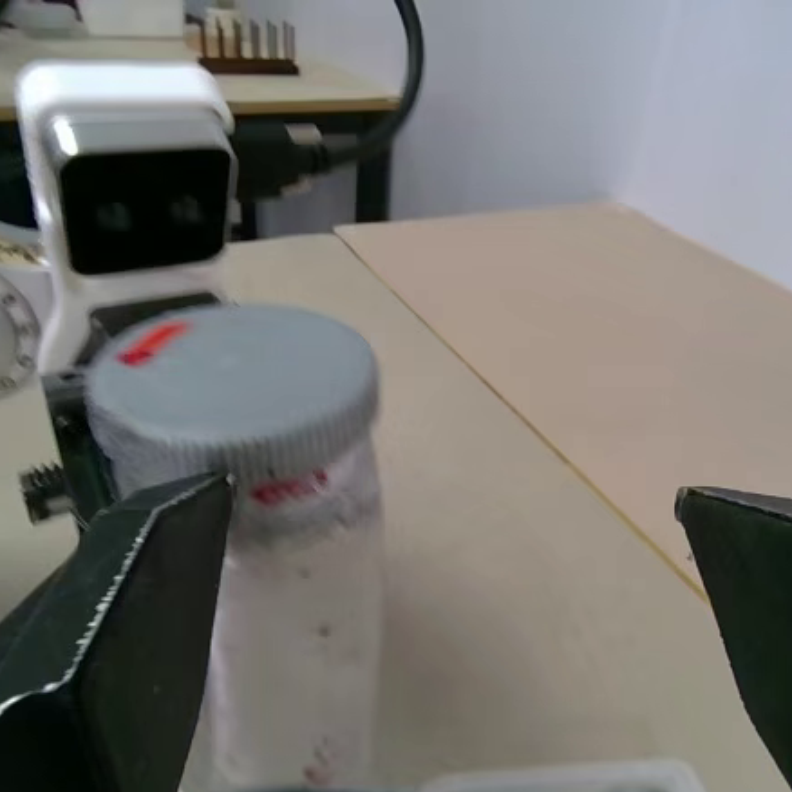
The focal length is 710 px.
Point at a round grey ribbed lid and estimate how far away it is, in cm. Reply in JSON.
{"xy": [255, 393], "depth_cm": 12.1}
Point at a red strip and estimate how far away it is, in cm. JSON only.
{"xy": [167, 333], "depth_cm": 13.8}
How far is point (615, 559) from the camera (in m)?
0.379
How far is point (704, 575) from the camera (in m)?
0.097
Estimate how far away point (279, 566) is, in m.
0.125
